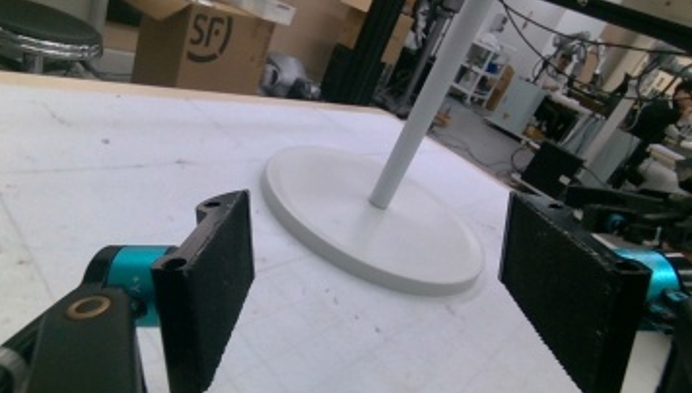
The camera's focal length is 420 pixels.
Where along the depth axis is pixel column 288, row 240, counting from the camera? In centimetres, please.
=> approx. 29.8 cm
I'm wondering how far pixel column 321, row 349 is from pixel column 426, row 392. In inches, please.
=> approx. 2.4 in
